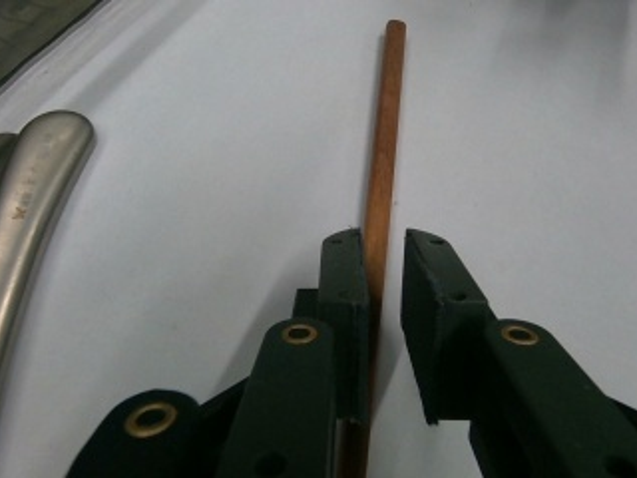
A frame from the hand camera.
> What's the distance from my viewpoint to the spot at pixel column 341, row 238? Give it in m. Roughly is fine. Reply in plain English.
The camera sees the spot at pixel column 341, row 238 at a depth of 0.10 metres.
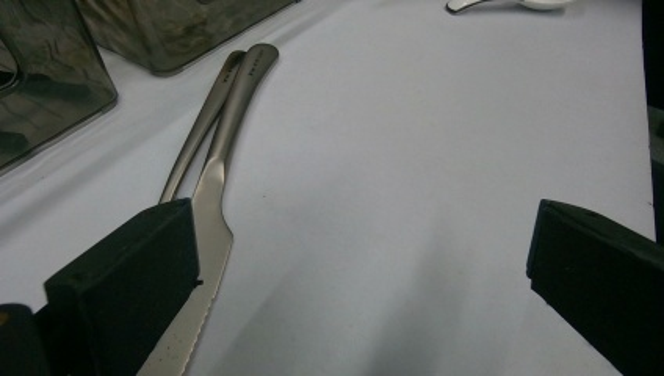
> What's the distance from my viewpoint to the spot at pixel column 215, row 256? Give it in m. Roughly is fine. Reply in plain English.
The camera sees the spot at pixel column 215, row 256 at a depth of 0.13 metres.
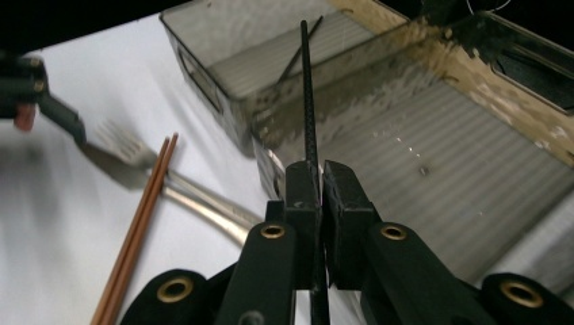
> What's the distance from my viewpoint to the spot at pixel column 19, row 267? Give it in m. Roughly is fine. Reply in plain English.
The camera sees the spot at pixel column 19, row 267 at a depth of 0.23 metres.
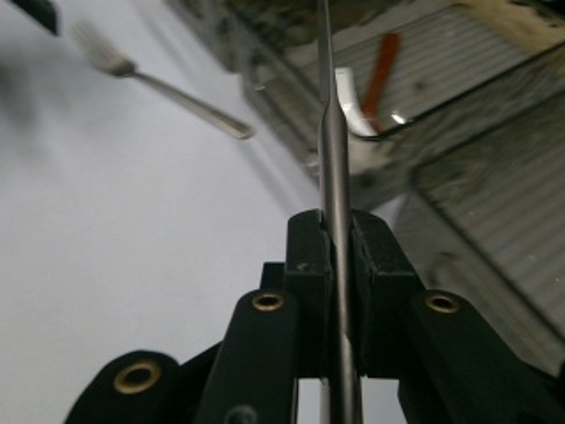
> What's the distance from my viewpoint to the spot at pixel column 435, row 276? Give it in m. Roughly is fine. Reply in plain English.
The camera sees the spot at pixel column 435, row 276 at a depth of 0.19 metres.
